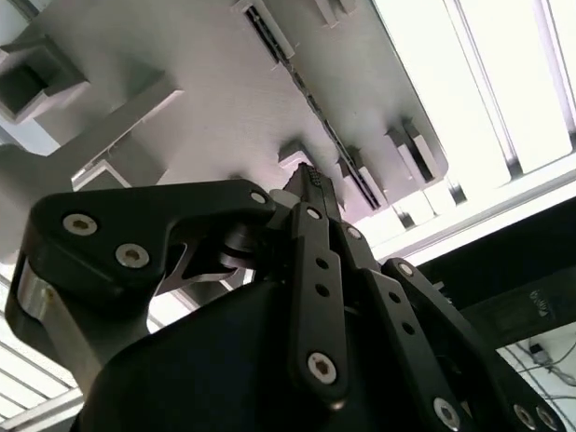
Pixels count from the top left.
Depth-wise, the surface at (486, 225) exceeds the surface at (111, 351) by 21 cm.
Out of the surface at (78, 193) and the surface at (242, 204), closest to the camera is the surface at (78, 193).
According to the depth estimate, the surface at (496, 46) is 21 cm from the camera.
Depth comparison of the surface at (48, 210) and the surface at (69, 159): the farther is the surface at (69, 159).
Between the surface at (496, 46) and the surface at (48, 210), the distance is 23 cm.
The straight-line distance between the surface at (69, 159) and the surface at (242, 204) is 6 cm.
